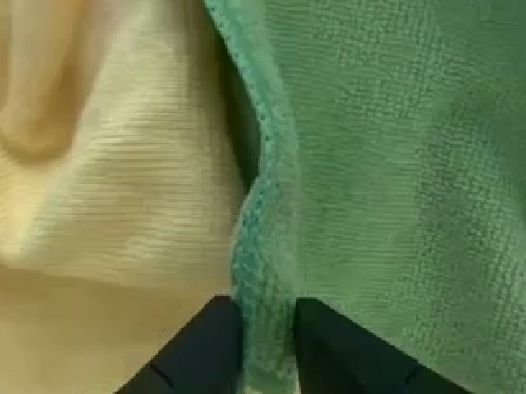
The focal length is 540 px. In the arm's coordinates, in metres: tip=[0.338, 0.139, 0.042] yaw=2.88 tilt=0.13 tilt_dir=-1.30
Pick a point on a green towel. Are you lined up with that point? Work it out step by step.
Green towel: pixel (498, 76)
Going straight down, the gripper lands at: (278, 318)
Offset right in the picture ≈ 0.050 m
Offset up in the picture ≈ 0.049 m
Picture right, in the arm's axes = (cos(yaw), sin(yaw)) = (cos(2.88), sin(2.88)) = (-0.966, 0.259)
Picture up, in the arm's axes = (-sin(yaw), cos(yaw)) = (-0.259, -0.966)
Move = offset right × picture right + offset up × picture up = 0.050 × (-0.966, 0.259) + 0.049 × (-0.259, -0.966) = (-0.061, -0.034) m
Target = tip + move = (0.338, 0.139) + (-0.061, -0.034) = (0.277, 0.105) m
Distance to move = √((-0.061)² + (-0.034)²) = 0.070 m
Lined up (within 0.02 m)? 0.070 ≥ 0.02, so no
